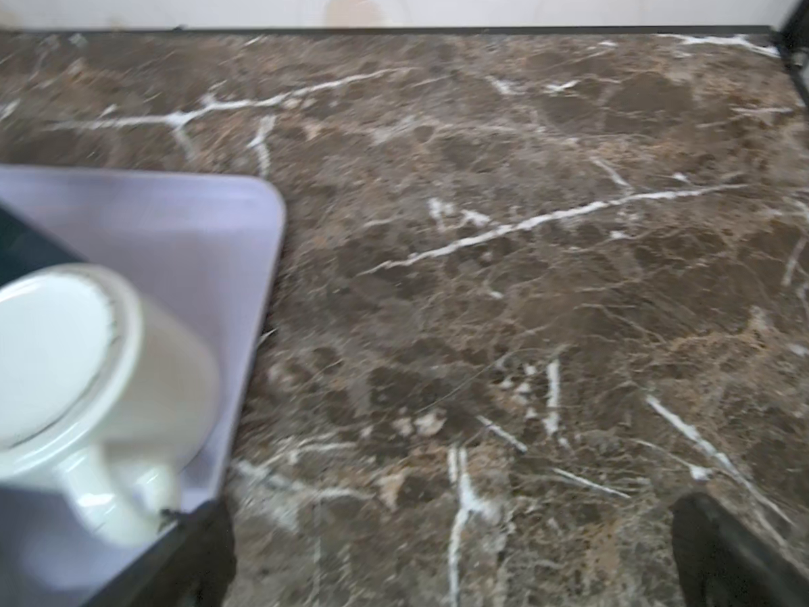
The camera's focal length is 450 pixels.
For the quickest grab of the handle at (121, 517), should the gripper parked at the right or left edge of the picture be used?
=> Left.
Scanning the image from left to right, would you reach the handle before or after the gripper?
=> Before.
